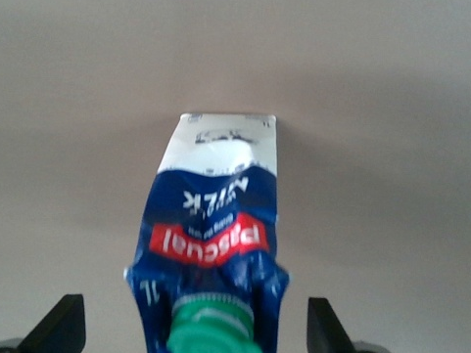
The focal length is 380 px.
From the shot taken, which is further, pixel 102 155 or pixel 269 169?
pixel 102 155

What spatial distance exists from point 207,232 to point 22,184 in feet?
0.799

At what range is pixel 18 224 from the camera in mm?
352

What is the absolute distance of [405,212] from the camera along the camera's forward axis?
1.080 feet

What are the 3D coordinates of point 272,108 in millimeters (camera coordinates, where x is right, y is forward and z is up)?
(29, 292, 53)

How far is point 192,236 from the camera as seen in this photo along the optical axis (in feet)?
0.530

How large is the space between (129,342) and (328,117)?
32.3 centimetres

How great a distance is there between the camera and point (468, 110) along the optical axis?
0.288 meters

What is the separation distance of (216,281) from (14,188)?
27.5 cm

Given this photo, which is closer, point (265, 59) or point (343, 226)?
point (265, 59)

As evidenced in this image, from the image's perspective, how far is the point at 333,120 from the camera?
0.295 metres

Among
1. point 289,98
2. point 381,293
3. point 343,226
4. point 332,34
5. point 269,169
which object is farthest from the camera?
point 381,293

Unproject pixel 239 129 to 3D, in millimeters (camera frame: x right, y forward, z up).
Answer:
(2, 244, 30)

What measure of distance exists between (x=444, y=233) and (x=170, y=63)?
275 mm

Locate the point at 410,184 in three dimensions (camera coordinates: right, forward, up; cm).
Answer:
(14.5, 31.7, -0.6)

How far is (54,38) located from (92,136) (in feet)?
0.260

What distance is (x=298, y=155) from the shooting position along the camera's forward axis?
0.309 meters

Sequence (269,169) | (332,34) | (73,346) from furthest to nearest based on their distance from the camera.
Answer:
1. (332,34)
2. (269,169)
3. (73,346)

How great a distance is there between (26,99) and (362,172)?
0.278m

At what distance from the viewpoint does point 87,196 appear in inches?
13.17

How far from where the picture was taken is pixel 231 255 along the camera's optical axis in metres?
0.145

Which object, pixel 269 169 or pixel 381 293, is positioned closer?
pixel 269 169

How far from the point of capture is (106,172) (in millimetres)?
323
